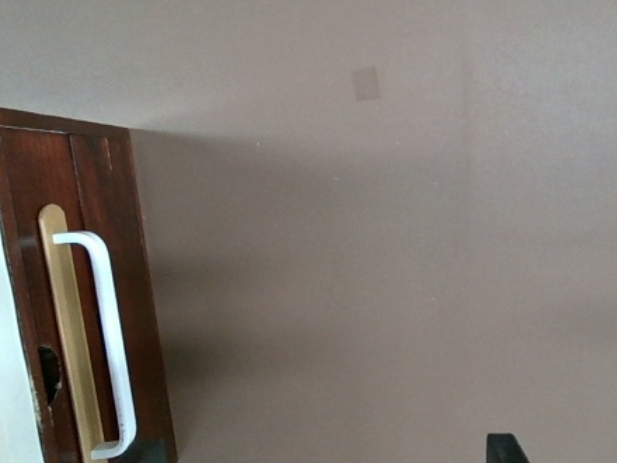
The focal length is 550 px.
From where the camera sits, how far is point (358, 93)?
0.522m

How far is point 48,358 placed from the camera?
38.1 centimetres

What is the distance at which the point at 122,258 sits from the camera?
19.78 inches

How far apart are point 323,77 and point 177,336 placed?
298 millimetres

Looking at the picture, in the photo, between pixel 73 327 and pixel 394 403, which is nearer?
pixel 73 327

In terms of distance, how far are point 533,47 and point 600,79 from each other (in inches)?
2.87

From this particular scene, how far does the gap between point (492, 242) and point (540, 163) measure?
90mm

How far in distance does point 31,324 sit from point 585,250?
1.588 feet

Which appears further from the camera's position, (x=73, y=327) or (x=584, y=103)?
(x=584, y=103)

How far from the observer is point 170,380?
57.8 centimetres

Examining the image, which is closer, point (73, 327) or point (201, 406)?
point (73, 327)

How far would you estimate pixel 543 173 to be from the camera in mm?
516

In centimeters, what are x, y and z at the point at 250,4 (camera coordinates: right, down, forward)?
(-5.3, -21.1, 52.0)

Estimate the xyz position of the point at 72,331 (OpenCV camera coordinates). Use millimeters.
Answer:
(-167, 72, 403)

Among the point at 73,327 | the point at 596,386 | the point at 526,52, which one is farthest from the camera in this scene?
the point at 596,386

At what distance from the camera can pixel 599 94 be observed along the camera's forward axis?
1.644 ft

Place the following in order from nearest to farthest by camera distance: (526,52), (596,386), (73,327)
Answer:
(73,327) → (526,52) → (596,386)

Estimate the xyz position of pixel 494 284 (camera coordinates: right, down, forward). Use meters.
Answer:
(0.189, 0.053, 0.535)

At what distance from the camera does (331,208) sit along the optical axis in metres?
0.539

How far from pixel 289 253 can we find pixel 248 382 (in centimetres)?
14.4

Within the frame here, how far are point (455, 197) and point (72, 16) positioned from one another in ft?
1.316

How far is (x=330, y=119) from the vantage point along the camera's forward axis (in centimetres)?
52.8

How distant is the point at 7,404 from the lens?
13.30 inches
